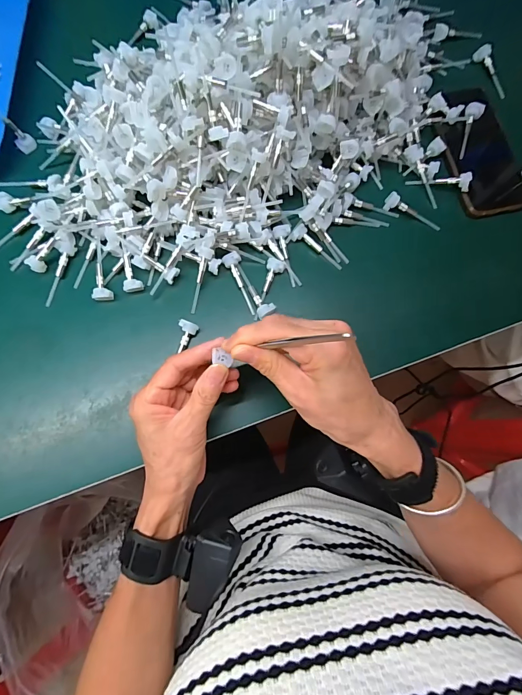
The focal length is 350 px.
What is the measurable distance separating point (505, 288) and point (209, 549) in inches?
15.52

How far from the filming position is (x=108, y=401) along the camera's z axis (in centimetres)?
33.1

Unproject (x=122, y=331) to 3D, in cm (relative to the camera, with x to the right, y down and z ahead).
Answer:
(-13.7, -1.6, 34.9)

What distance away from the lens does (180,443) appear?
26.0 centimetres

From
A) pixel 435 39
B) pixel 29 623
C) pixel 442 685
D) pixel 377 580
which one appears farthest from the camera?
pixel 29 623

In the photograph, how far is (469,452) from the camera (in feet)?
2.931

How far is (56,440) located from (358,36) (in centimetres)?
44.7

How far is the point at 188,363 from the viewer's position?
28.2 cm

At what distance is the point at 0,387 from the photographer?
32.8 cm

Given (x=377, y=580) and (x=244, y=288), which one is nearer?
(x=377, y=580)

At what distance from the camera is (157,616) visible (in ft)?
0.933

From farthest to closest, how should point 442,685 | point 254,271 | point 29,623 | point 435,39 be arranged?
1. point 29,623
2. point 435,39
3. point 254,271
4. point 442,685

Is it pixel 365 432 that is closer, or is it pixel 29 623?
pixel 365 432

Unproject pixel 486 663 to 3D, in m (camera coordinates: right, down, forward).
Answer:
(0.123, 0.173, 0.191)

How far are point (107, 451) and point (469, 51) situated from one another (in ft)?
2.057

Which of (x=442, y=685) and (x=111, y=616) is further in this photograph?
(x=111, y=616)

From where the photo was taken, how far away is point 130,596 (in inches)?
10.83

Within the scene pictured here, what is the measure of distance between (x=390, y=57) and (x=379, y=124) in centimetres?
5.7

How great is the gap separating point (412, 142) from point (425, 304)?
187 mm

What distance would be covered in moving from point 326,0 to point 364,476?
425mm

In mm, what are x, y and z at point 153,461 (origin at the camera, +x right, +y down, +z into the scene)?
(-81, 86, 265)

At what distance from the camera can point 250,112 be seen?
31.2cm

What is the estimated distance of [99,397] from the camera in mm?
331
